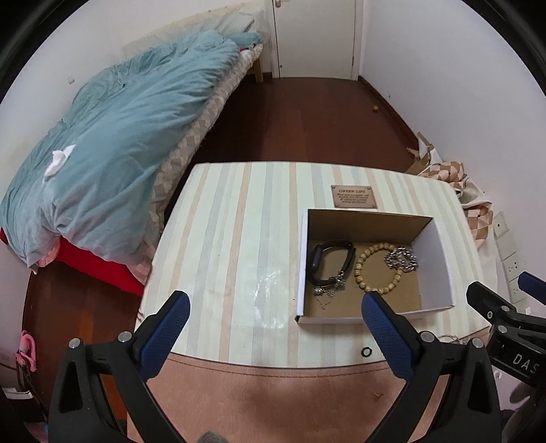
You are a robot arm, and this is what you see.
The spot at pixel (195,146) lies at roughly 509 mm from the camera.
From the viewpoint of this photo, the spot at pixel (248,125) is 1260 mm away.
In this image, the depth of the spot at pixel (360,362) is roughly 199 mm.
